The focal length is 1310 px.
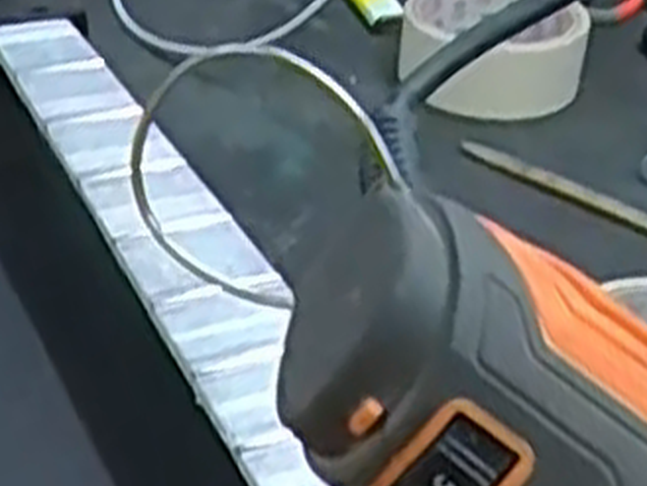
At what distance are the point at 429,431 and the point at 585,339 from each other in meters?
0.026

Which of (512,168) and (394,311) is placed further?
(512,168)

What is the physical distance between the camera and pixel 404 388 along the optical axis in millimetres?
185

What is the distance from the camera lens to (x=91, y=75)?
0.545 meters

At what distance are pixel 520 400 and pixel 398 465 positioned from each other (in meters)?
0.020

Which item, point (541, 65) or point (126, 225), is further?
point (541, 65)

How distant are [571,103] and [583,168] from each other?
0.066 meters

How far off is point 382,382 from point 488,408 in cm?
1.5

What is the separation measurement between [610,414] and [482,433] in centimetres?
1.8

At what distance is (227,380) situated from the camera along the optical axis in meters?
0.393

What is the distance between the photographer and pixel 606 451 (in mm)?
181

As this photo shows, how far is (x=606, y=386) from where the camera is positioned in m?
0.185

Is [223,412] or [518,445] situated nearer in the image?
[518,445]

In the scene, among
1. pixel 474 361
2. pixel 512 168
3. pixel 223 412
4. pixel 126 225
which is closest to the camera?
pixel 474 361

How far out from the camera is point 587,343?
0.188m

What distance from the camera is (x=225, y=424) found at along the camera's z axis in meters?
0.377

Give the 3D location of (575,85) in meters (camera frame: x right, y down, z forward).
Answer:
(0.125, -0.079, 0.665)

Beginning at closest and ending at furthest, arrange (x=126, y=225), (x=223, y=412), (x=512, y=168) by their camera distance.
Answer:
(x=223, y=412) < (x=126, y=225) < (x=512, y=168)

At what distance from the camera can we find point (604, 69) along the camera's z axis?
69.0 cm

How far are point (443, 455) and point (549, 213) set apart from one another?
0.401m

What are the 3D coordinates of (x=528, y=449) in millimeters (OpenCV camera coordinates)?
(28, 28, 182)

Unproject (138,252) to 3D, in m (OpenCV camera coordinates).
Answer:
(-0.061, 0.003, 0.432)

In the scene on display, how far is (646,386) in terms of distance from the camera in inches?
7.42
